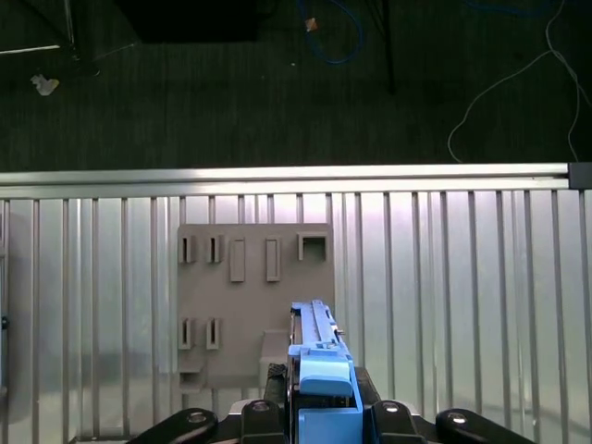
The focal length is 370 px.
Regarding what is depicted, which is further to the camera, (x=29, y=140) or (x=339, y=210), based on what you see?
(x=29, y=140)

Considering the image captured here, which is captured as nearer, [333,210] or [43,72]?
[333,210]

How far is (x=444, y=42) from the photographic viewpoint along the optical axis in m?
1.35

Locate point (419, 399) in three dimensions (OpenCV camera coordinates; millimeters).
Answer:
(169, 236, 498)

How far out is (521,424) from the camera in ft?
1.64

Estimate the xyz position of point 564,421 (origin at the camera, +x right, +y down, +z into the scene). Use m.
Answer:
(0.372, 0.270, 0.502)

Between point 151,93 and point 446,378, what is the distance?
4.251 feet

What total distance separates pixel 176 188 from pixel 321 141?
2.971 feet

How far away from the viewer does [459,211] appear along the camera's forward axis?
50.7cm

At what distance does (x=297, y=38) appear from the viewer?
1333 millimetres

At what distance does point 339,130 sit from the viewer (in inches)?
52.33

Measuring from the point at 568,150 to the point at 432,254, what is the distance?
1239 millimetres

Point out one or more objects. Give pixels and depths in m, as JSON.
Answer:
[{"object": "grey moulded fixture plate", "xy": [241, 278], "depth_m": 0.478}]

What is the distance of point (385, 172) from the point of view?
504mm

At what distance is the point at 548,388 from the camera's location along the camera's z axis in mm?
503

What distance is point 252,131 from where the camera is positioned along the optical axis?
1.32 m

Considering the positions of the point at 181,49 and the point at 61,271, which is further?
the point at 181,49

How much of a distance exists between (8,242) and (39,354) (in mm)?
156
